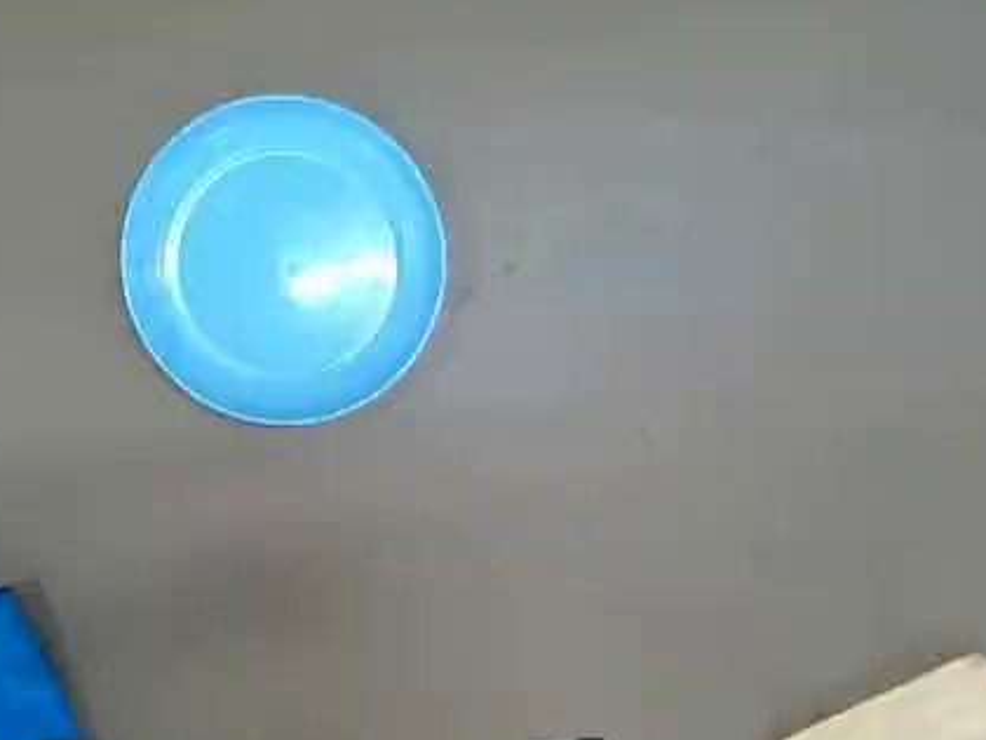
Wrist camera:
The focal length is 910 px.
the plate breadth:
20 centimeters
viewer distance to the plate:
57 centimeters
